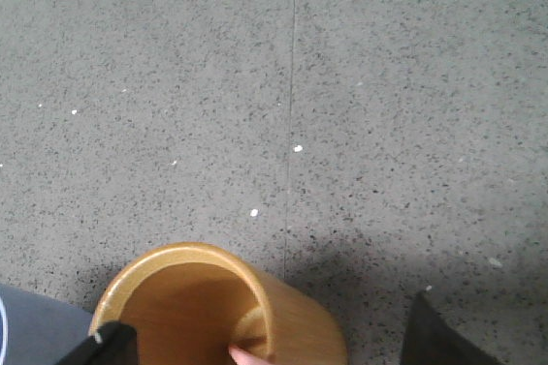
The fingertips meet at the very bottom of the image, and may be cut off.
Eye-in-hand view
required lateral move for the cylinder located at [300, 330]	Right
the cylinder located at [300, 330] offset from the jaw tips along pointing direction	0.07 m
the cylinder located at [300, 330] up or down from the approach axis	Down
